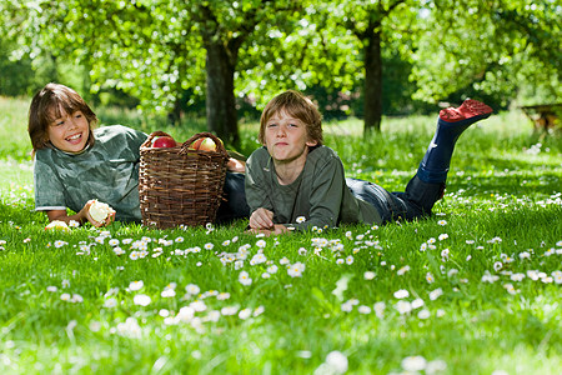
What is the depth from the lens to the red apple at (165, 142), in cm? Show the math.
Edges: (151, 142), (177, 142)
True span parallel to the image plane ≈ 19.8 cm
Span in the image = 177 − 151 = 26 px
Focal length ≈ 550 px
Depth = focal length × true span / span in the image = 550 × 19.8 / 26 = 418.8 cm
